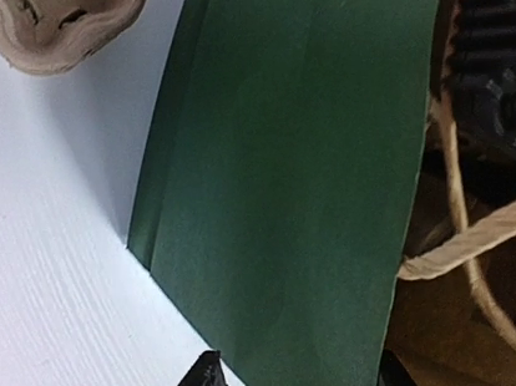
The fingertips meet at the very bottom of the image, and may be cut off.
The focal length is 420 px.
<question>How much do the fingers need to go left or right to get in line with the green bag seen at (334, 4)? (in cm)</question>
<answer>Around 1.1cm right.</answer>
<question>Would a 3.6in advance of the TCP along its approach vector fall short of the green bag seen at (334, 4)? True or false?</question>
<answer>false</answer>
